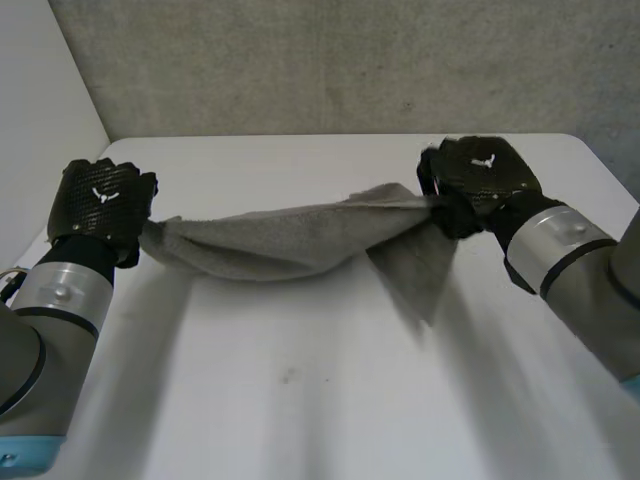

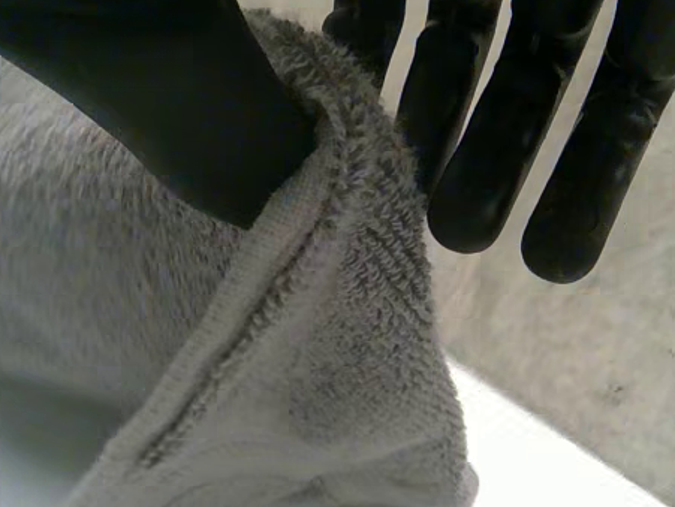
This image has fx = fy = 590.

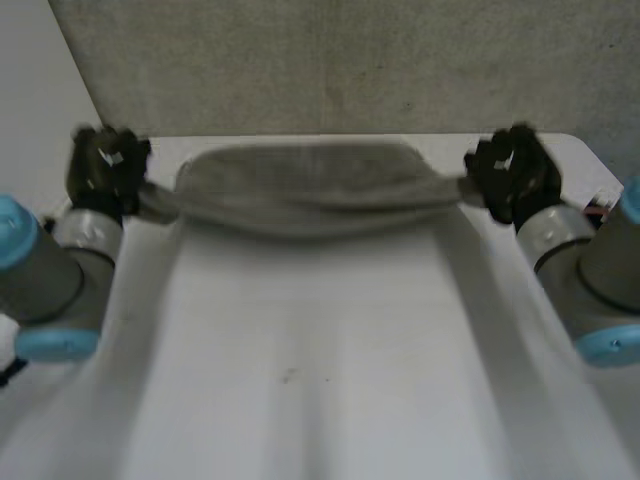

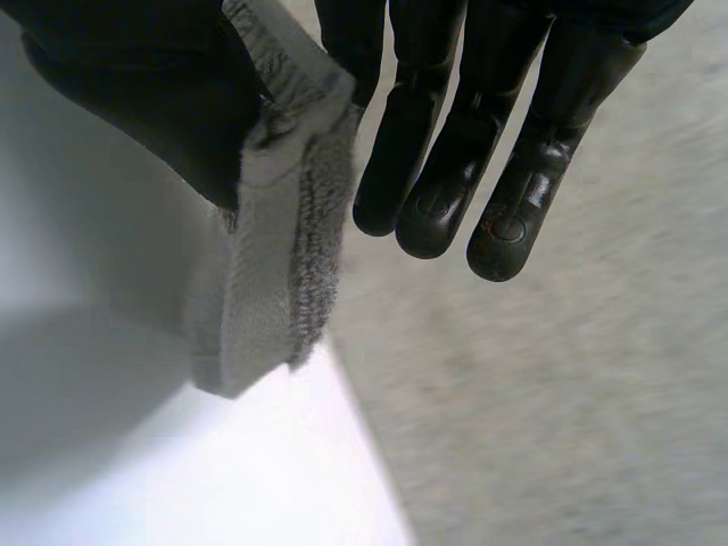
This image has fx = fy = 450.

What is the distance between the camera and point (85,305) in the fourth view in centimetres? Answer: 29.3 cm or so.
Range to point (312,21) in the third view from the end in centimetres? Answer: 82.0 cm.
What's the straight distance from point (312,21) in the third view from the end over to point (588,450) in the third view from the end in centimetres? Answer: approx 64.9 cm
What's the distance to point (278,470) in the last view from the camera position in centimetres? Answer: That's 44.1 cm.
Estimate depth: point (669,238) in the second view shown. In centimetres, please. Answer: It's 57.7 cm away.
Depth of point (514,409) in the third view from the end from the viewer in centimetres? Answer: Maybe 61.9 cm.
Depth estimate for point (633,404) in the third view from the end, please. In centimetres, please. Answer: Roughly 59.6 cm.
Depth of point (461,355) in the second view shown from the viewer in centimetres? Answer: Looks like 70.1 cm.
